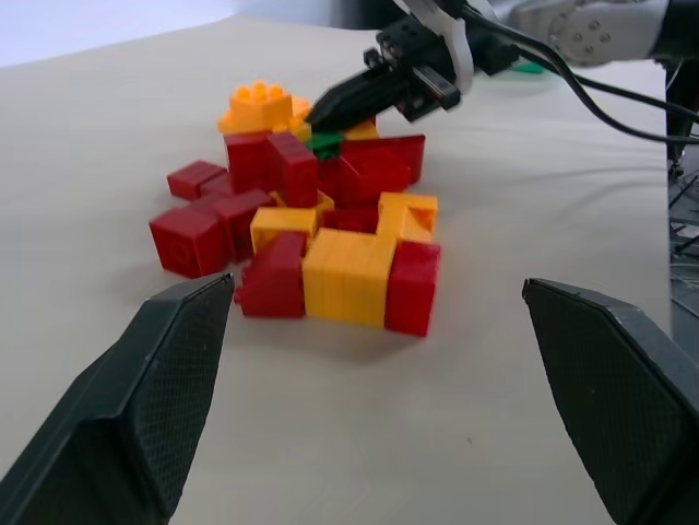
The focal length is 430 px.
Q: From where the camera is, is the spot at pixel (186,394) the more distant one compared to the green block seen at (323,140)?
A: Nope.
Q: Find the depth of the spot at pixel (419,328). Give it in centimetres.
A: Approx. 19.5 centimetres.
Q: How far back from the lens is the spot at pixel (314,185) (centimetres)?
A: Approx. 23.7 centimetres.
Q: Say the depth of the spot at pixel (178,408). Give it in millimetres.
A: Approx. 70 millimetres.
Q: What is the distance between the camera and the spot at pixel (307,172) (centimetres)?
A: Approx. 23.2 centimetres.
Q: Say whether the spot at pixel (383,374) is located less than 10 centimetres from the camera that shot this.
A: Nope.
